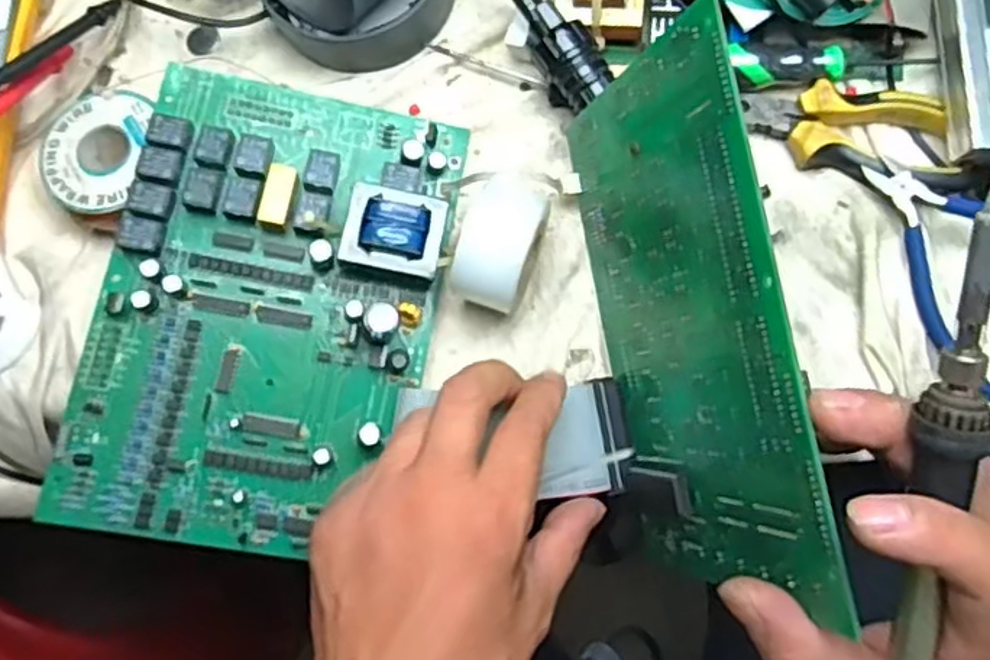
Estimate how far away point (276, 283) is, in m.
0.39
